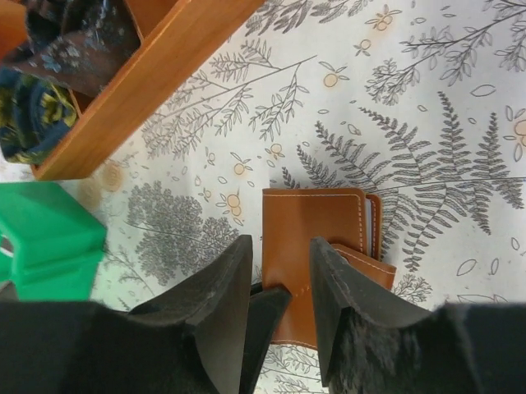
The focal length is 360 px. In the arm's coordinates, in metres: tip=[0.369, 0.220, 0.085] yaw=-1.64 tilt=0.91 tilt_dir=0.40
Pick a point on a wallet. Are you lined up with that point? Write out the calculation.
Wallet: at (333, 213)
Going straight down, the gripper lands at: (336, 223)
Error right in the image ≈ -0.002 m
Error up in the image ≈ 0.006 m
Image right, in the arm's axes = (cos(yaw), sin(yaw)) = (cos(-1.64), sin(-1.64)) = (-0.069, -0.998)
Image up, in the arm's axes = (-sin(yaw), cos(yaw)) = (0.998, -0.069)
Move = error right × image right + error up × image up = -0.002 × (-0.069, -0.998) + 0.006 × (0.998, -0.069) = (0.006, 0.002) m
Goal = tip + move = (0.369, 0.220) + (0.006, 0.002) = (0.375, 0.222) m
Length of the move = √(0.006² + 0.002²) = 0.006 m
Lined up (within 0.02 m)? 0.006 < 0.02, so yes
